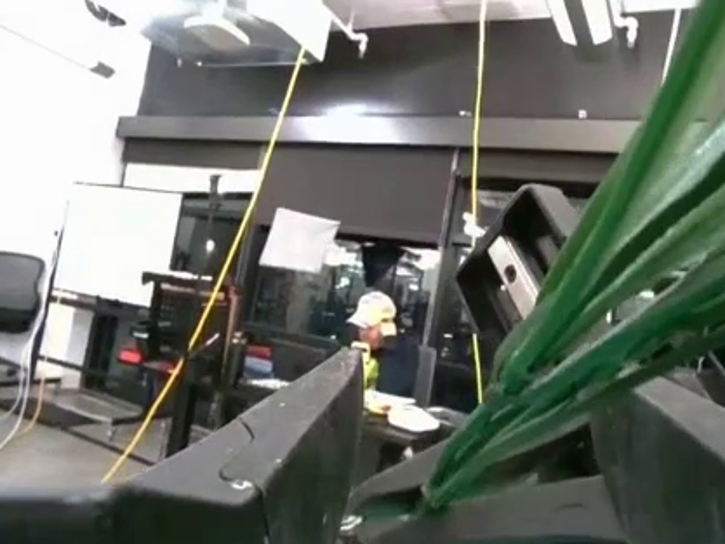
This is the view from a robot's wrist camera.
Find the depth of pixel <129, 431>. Round it.
~12 feet

Find the depth of pixel <588, 150>. Round it.
~10 feet

Find the depth of pixel <405, 374>. Round it.
~9 feet

